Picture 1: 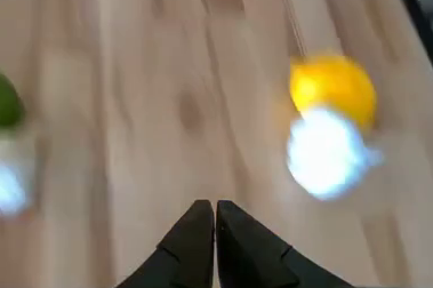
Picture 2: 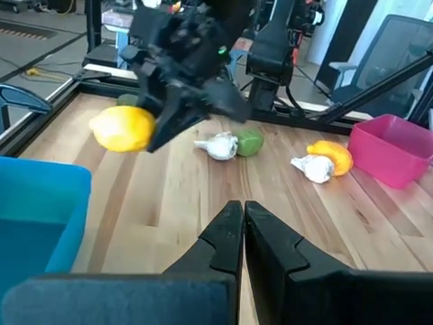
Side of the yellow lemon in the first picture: right.
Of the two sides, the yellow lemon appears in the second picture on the left.
